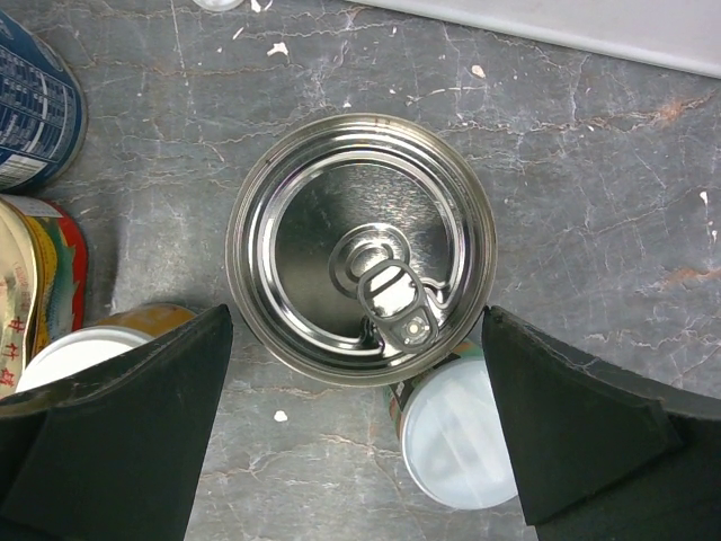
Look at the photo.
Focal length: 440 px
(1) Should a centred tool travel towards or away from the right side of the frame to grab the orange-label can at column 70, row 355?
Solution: Away from.
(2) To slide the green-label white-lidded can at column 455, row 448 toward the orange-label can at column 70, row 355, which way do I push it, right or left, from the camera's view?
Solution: Left.
